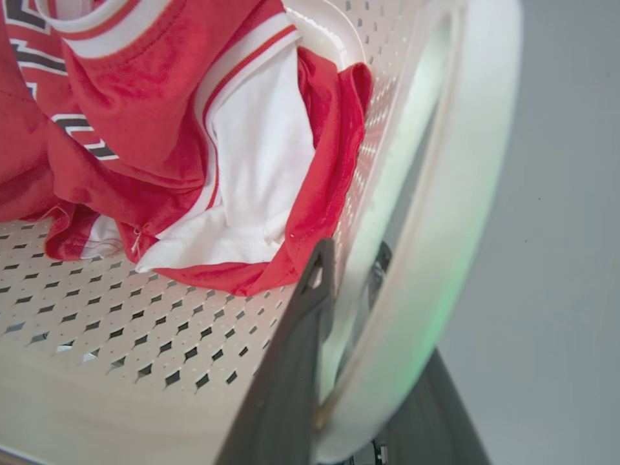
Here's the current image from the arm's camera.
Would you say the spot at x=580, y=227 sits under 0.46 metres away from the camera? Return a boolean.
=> True
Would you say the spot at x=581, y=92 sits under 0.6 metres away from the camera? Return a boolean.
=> True
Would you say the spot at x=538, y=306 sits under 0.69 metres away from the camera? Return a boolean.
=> True
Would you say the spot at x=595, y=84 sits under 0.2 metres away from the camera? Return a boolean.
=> False
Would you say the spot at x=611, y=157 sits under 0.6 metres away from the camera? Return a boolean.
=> True
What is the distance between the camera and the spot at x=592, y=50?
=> Approximately 12.7 inches
